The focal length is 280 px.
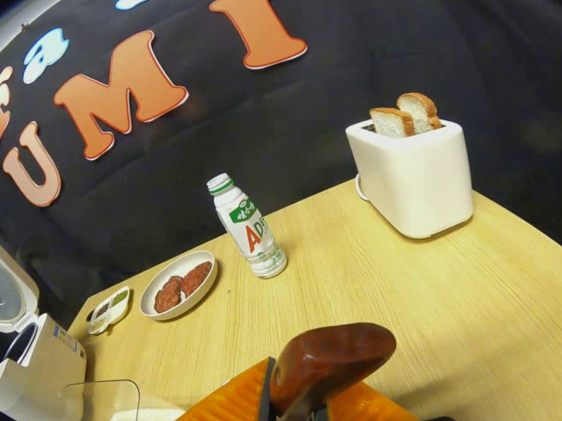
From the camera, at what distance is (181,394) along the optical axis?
26.7 cm

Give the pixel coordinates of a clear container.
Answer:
[96,419]

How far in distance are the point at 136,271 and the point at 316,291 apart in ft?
2.37

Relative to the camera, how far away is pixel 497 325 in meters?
0.18

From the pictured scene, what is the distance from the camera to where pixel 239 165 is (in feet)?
2.30

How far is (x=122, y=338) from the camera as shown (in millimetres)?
459

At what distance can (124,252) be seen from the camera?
2.580 ft

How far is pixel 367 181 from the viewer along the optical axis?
17.57 inches

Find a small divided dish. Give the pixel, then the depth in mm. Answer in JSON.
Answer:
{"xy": [110, 308], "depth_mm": 590}

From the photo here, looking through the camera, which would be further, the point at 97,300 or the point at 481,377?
the point at 97,300

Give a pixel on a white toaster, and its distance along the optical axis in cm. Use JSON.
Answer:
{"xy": [415, 176], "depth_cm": 29.0}

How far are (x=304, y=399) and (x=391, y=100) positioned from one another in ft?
2.37

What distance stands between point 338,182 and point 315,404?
27.02 inches

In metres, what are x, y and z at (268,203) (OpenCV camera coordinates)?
(-0.035, -0.023, 0.752)

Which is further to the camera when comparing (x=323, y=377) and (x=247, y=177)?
(x=247, y=177)

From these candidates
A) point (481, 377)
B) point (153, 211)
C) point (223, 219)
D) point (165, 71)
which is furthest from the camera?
point (153, 211)

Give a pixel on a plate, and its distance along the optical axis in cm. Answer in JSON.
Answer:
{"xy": [178, 285], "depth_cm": 53.6}

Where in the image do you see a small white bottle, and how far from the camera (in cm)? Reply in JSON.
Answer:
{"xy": [247, 227], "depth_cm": 39.9}

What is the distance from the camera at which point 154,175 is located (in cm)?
69.6

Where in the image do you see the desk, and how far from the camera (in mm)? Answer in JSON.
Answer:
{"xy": [466, 313], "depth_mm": 213}

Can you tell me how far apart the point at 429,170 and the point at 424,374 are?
0.25 m

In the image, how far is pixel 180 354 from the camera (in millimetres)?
348

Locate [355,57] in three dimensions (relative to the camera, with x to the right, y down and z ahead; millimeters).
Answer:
(181, -451, 578)
